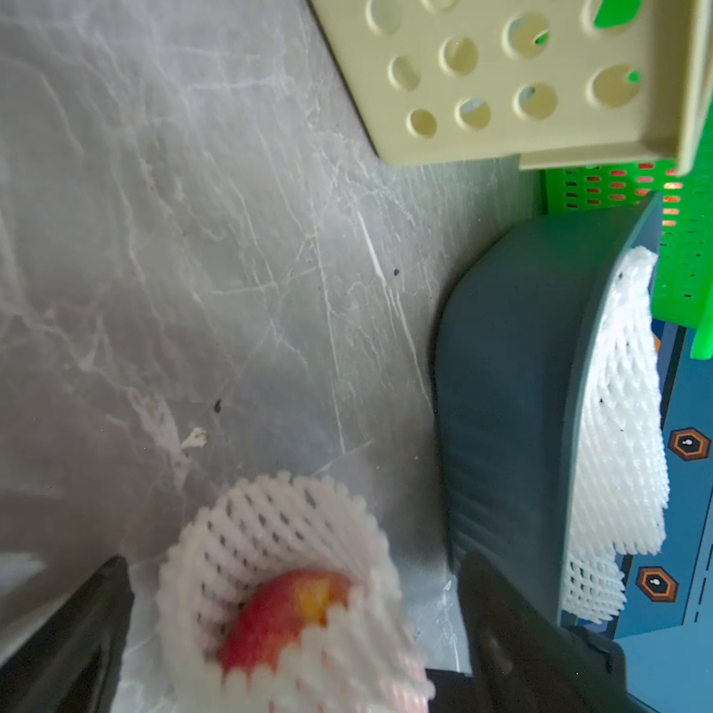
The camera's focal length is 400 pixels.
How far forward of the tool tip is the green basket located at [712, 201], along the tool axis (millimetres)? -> ~141 mm
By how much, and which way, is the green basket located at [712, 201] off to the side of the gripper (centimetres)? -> 20.2 cm to the right
